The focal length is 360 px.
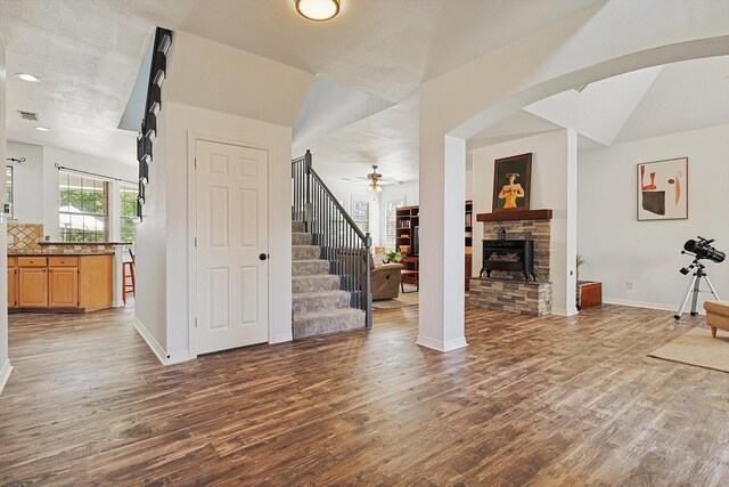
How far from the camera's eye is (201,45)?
3.01 m

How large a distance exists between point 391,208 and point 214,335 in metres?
8.52

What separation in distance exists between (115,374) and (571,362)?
402 cm

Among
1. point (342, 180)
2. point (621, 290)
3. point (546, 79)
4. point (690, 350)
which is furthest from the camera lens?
point (342, 180)

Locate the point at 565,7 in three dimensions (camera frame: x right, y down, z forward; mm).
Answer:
(1426, -1672, 2570)

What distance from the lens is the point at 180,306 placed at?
11.0 ft

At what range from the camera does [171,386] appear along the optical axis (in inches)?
110

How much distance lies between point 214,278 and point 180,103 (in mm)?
1663

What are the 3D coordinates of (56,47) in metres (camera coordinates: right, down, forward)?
(-2.83, -1.80, 3.33)

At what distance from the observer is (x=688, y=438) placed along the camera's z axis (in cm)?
206

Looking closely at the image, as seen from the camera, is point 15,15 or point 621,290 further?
point 621,290

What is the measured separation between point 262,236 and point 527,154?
14.6ft

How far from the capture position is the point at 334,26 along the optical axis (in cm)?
292

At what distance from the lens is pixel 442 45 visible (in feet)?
10.7

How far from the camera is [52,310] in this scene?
565 cm

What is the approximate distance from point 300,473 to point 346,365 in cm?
151

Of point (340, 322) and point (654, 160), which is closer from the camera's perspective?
point (340, 322)

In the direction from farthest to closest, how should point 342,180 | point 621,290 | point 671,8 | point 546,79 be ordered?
point 342,180
point 621,290
point 546,79
point 671,8

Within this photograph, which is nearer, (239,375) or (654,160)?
(239,375)

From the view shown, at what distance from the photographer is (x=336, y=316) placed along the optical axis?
14.5ft

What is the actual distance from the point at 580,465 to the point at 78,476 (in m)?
2.45

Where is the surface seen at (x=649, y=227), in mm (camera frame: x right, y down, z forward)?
(4745, -265, 6027)

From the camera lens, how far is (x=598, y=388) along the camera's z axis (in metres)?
2.75
